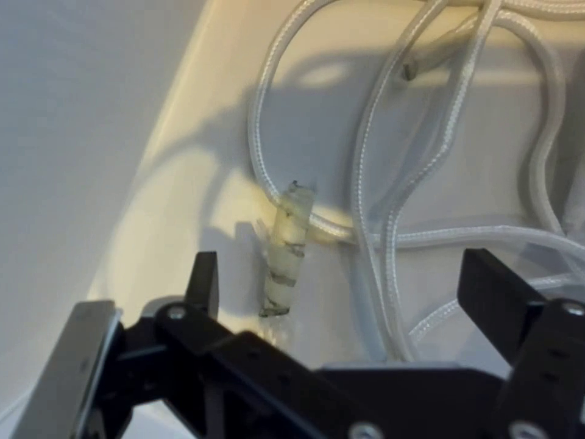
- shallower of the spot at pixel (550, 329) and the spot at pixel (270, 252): the spot at pixel (550, 329)
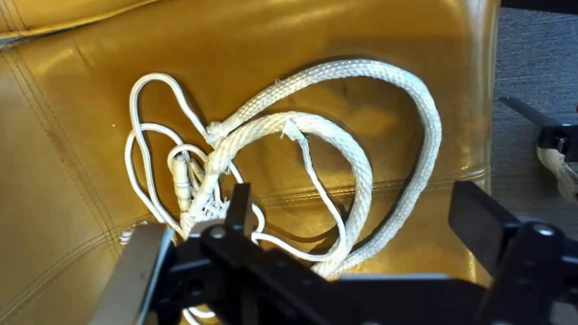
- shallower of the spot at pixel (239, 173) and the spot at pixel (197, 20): the spot at pixel (197, 20)
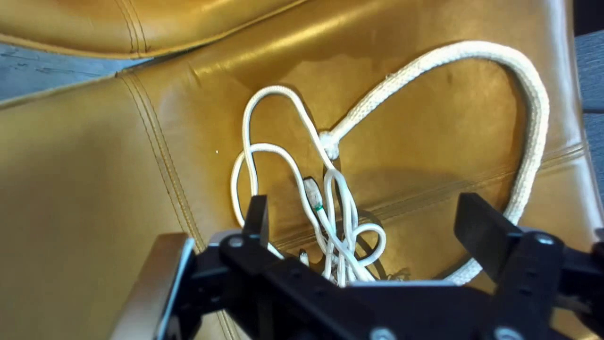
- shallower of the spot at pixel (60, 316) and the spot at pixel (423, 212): the spot at pixel (60, 316)
